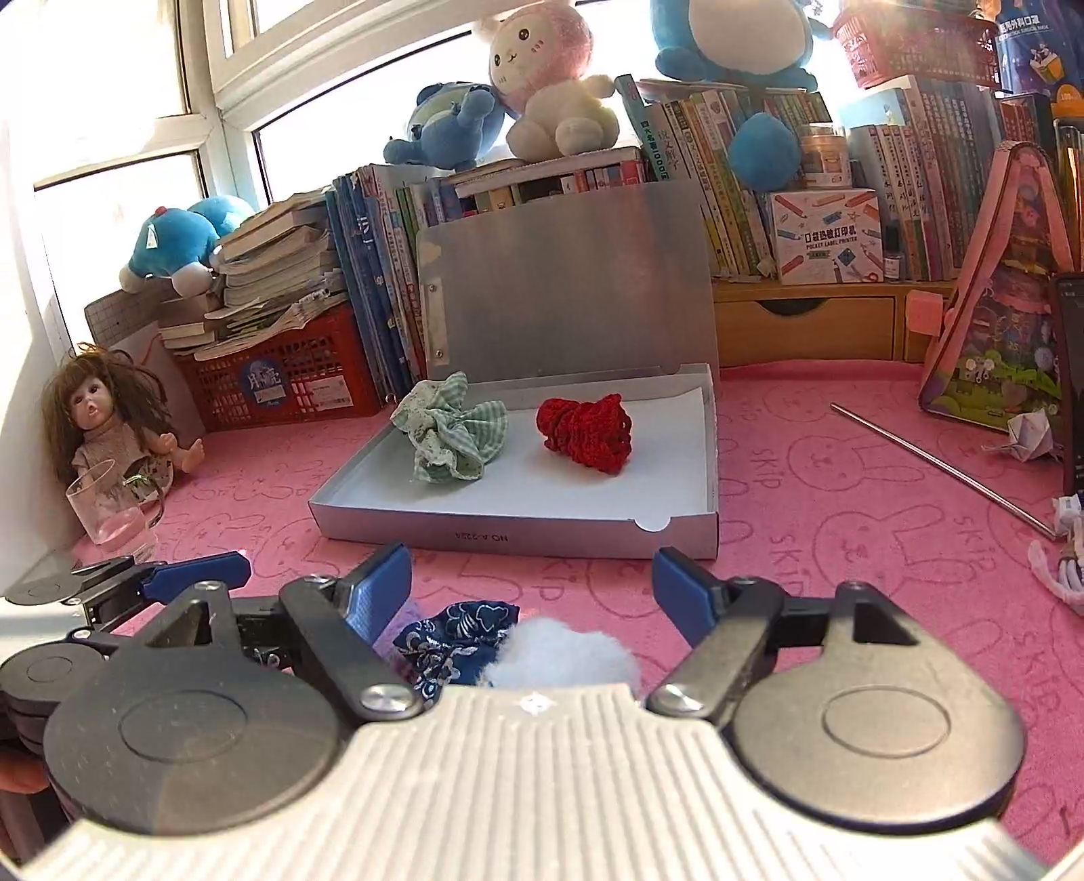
(1) To carry the doll over to the green checked scrunchie seen at (454, 434), should the arm head toward the right side of the frame?
Solution: Yes
(2) Looking from the camera, where would a wedge on the red knitted scrunchie seen at (587, 434) stop it from drifting sideways into the doll, right or left?
Solution: Left
